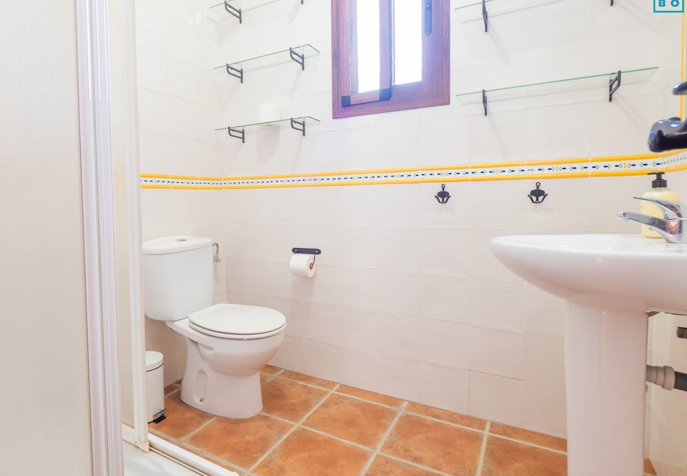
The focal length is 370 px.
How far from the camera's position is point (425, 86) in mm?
1654

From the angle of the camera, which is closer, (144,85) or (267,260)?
(144,85)

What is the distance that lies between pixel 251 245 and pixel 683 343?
1.89 metres

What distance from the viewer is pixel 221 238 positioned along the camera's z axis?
2201mm

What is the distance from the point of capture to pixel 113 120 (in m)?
0.82

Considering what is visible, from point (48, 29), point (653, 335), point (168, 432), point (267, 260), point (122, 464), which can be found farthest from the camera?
point (267, 260)

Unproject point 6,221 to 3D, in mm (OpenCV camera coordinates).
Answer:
(-351, -17, 387)

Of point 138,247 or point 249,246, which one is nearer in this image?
point 138,247

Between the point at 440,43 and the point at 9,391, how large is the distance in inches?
69.6

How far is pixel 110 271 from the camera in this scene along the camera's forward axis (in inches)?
18.7

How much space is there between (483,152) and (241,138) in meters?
1.34

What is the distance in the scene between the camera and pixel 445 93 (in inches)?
63.0

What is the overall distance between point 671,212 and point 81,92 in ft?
3.83

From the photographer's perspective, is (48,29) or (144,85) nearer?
(48,29)

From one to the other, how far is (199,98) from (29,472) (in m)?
1.99

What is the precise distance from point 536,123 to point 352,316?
119cm

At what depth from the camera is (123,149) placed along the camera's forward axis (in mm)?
840

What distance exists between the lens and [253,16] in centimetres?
207

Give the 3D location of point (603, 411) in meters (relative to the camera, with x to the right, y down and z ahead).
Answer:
(0.57, 0.38, 0.78)

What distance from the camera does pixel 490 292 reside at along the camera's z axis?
154 centimetres

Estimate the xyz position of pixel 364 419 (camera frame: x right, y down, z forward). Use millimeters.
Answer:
(95, 799, 1598)

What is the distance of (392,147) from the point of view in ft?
5.67

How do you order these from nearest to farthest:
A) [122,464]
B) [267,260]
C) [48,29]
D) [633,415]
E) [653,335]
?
[48,29], [122,464], [633,415], [653,335], [267,260]
